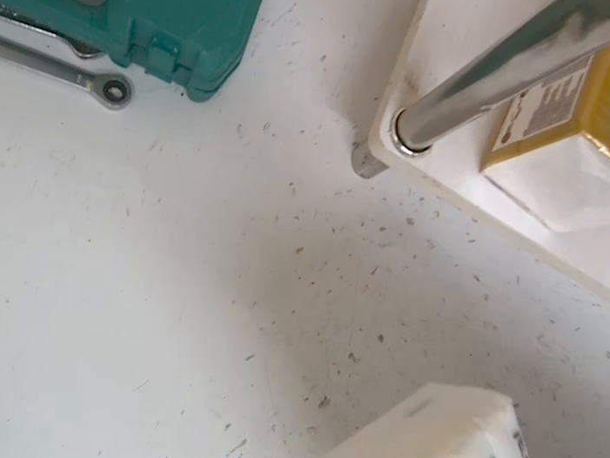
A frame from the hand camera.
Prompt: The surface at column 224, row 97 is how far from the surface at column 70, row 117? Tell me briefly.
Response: About 9.3 cm.

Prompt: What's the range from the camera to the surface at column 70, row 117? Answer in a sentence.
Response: I'd say 34.6 cm.

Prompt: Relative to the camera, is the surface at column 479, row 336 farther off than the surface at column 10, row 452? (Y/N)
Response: Y

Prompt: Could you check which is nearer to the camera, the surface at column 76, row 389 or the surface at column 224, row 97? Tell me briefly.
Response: the surface at column 76, row 389

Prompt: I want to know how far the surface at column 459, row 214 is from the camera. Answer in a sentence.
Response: The camera is 42.9 cm from the surface at column 459, row 214.

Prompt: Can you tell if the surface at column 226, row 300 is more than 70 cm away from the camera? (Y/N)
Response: N

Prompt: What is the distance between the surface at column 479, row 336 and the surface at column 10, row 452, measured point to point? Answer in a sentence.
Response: I'd say 29.7 cm.

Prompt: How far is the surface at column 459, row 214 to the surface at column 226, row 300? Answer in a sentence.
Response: I'd say 18.3 cm.

